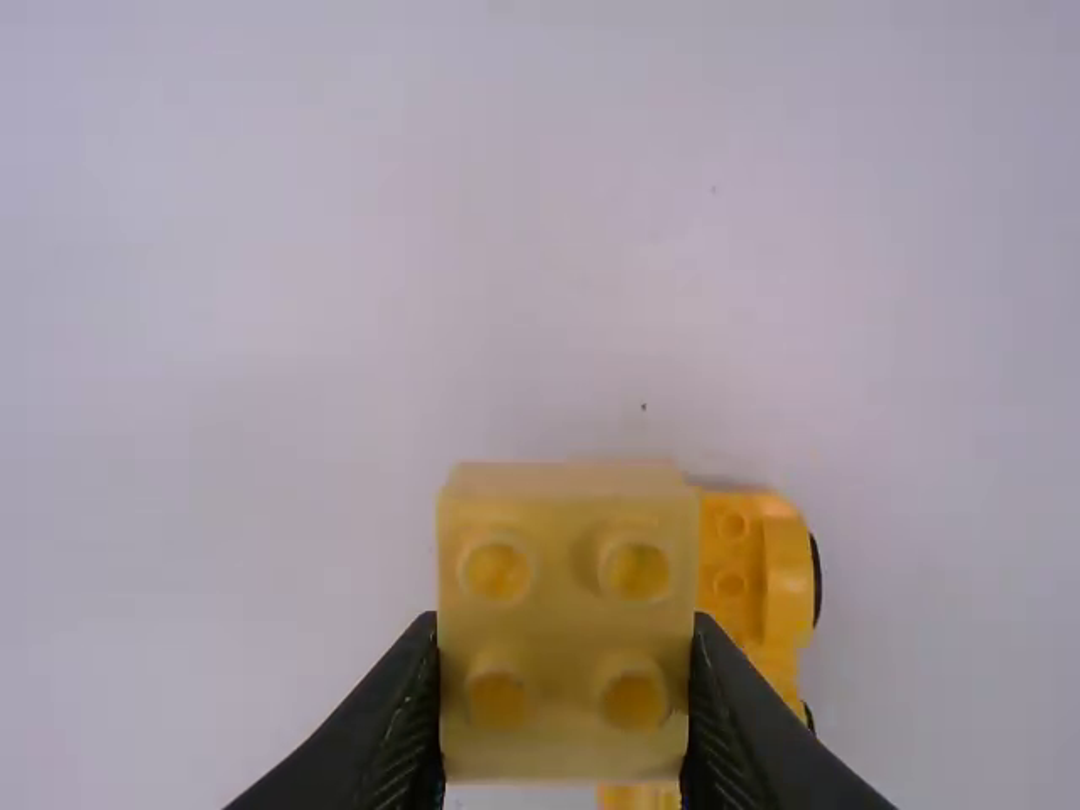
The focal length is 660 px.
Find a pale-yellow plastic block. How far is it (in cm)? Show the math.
Position in the image: (567, 561)
Endpoints: (439, 622), (691, 622)
Size in pixels = 691 - 439 = 252 px
Physical size ≈ 3.3 cm
Depth = focal length · physical size / size in pixels = 660 · 3.3 / 252 = 8.6 cm
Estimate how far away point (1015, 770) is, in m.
0.186
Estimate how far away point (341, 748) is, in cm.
5.8
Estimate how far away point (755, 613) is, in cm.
17.3
